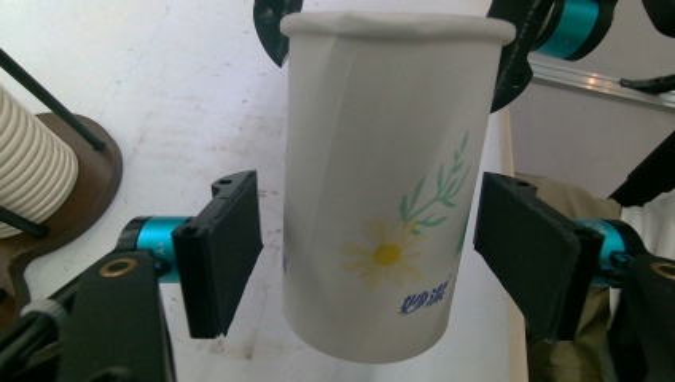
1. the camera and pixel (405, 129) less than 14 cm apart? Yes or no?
yes
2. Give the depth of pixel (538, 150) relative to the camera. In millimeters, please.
918 mm
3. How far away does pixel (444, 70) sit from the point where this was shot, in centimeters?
6.6 cm
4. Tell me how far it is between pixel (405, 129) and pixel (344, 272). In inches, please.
1.4 in
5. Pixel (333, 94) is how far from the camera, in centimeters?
7.0 cm
